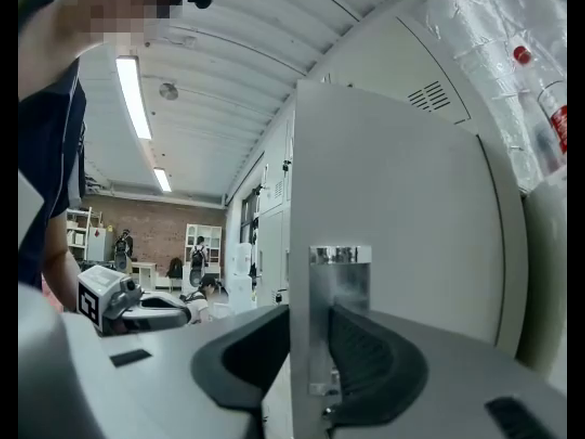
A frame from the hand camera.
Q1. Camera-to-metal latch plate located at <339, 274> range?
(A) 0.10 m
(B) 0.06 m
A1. (A) 0.10 m

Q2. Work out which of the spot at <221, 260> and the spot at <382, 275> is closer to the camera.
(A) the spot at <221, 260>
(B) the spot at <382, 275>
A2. (B) the spot at <382, 275>

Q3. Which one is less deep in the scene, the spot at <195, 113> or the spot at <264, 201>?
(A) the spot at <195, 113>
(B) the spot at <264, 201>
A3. (B) the spot at <264, 201>

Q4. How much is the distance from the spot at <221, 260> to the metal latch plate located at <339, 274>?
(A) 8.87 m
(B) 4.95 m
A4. (B) 4.95 m

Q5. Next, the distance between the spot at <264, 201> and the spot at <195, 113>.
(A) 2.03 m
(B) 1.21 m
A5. (A) 2.03 m

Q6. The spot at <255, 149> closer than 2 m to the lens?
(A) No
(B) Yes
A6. (A) No

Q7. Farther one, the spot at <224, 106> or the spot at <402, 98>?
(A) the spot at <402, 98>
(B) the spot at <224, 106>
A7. (B) the spot at <224, 106>

